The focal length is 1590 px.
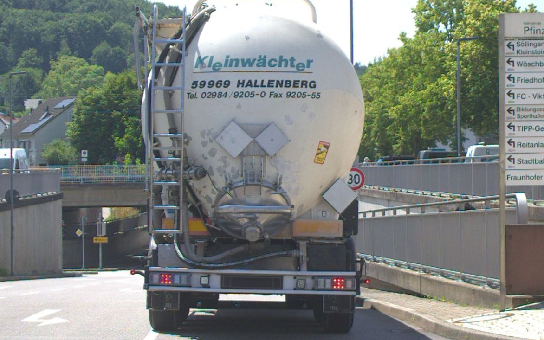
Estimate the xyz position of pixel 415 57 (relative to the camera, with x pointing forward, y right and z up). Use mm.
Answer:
(69810, 6269, 4911)

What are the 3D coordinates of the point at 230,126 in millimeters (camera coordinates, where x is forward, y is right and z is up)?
(16998, -441, 460)

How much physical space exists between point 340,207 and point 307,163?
892 millimetres

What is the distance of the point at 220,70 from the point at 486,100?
38892 mm

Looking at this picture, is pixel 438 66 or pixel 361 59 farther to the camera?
pixel 438 66

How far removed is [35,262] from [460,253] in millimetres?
44890

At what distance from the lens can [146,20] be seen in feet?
55.8

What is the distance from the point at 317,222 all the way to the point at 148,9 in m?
2.99

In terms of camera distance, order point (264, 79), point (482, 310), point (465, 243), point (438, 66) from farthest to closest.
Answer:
point (438, 66)
point (465, 243)
point (482, 310)
point (264, 79)

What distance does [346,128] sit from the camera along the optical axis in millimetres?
17259

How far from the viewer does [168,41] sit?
56.8 feet

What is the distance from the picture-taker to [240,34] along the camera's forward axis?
17256 millimetres

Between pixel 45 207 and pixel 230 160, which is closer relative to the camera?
pixel 230 160

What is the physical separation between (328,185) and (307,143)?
1.92 feet

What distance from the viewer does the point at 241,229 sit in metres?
17.4

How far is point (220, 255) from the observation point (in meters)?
17.3

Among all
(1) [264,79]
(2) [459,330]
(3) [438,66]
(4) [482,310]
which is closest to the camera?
(1) [264,79]

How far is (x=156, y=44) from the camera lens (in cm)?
1725

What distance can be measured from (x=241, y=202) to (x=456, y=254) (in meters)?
11.2

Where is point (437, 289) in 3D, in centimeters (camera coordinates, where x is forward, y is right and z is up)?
(2901, 302, -216)

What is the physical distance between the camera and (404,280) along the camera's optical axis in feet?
113

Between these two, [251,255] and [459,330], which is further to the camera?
[459,330]

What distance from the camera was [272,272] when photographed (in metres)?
17.3
